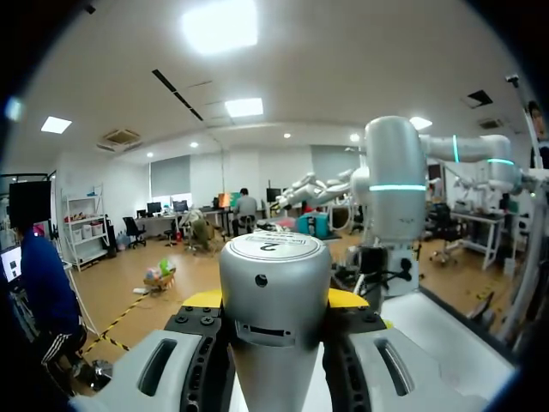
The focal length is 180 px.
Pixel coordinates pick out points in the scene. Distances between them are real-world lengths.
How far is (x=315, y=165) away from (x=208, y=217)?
10.420 feet

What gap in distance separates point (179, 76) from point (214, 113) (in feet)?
4.264

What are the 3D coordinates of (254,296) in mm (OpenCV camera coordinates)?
(-10, 33, 65)

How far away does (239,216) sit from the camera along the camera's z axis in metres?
3.801

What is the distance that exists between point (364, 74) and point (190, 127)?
3.288 metres

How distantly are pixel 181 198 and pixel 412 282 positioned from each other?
5400 millimetres

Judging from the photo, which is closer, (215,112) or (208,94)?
(208,94)

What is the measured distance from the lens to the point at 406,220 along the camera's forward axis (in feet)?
0.689

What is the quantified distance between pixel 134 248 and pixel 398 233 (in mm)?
5265

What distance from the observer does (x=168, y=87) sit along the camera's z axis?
1577 millimetres

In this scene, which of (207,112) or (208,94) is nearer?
(208,94)

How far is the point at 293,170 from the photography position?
4.737m

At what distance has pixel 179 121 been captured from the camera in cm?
272.4

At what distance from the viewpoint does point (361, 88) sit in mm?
2068

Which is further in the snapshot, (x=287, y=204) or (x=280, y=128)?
(x=280, y=128)

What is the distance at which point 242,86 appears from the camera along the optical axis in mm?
2033

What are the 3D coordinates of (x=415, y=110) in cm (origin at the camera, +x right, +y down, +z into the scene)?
(261.4, -196.0, 231.8)

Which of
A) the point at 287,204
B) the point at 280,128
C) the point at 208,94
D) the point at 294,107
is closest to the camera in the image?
the point at 287,204

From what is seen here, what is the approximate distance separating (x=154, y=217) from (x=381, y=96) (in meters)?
5.843

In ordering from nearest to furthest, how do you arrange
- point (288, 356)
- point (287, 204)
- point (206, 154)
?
point (288, 356), point (287, 204), point (206, 154)

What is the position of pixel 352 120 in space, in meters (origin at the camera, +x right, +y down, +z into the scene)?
(1.621, -2.017, 3.386)

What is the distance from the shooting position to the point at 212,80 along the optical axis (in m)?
1.745

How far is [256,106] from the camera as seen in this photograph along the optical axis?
2.690m
